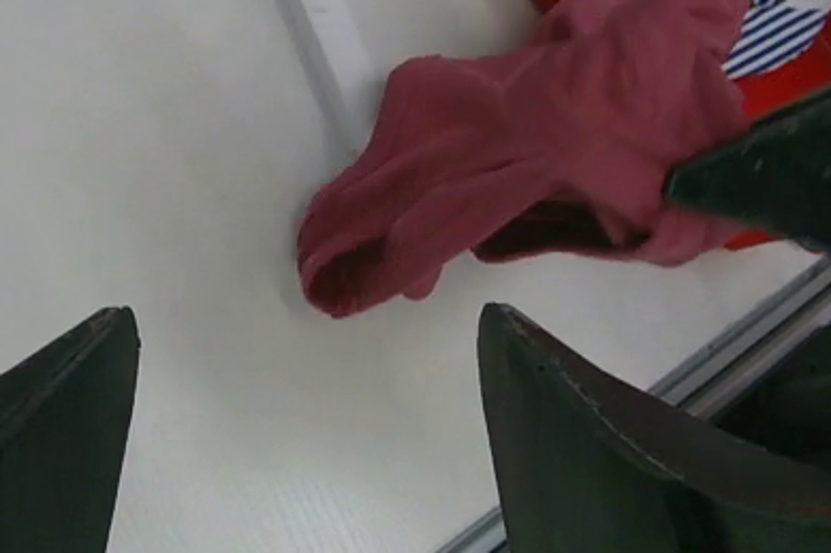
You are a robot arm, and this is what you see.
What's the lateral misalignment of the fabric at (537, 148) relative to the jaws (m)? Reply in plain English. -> Seen from the wrist camera, the fabric at (537, 148) is offset from the fingertips by 0.08 m to the right.
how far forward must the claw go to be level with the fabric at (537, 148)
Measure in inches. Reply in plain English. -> In the gripper's forward direction, the gap from the tips to the fabric at (537, 148) measures 5 in.
